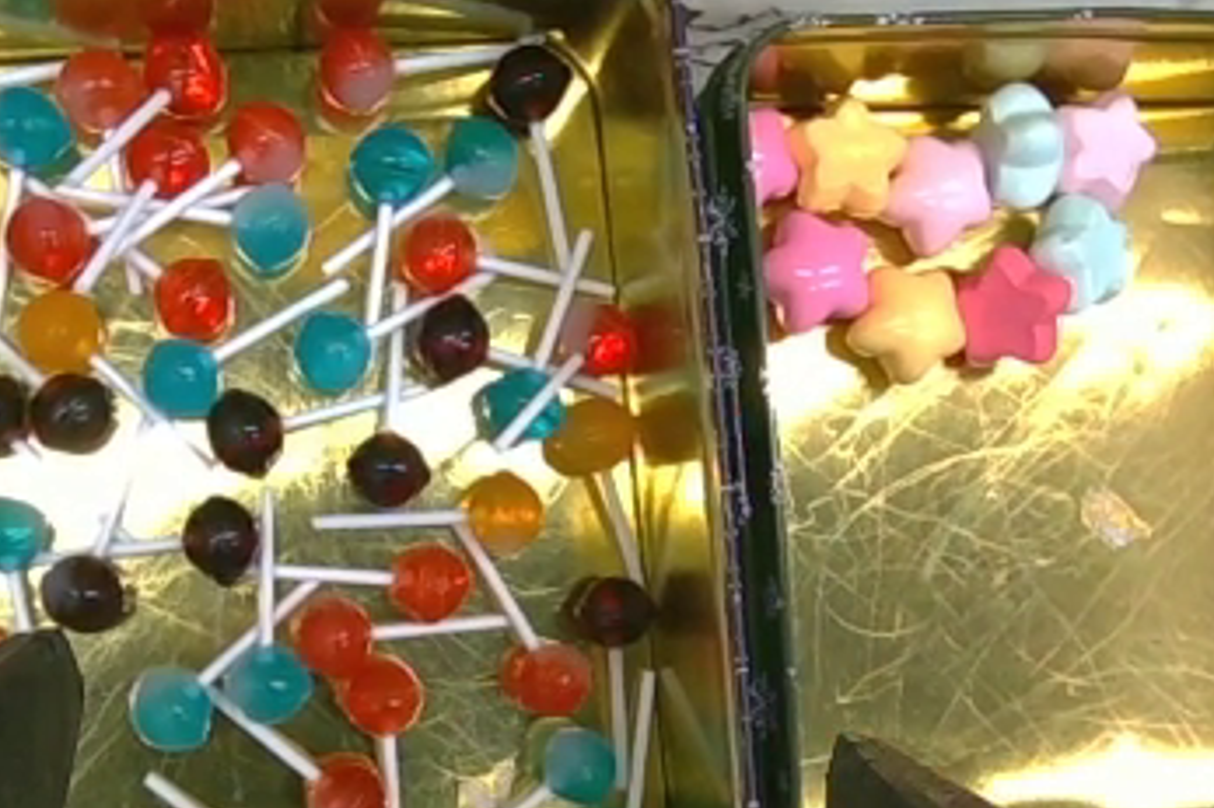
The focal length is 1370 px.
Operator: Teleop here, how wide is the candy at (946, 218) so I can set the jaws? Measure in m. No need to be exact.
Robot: 0.02
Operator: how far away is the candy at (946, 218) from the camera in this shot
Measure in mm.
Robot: 267
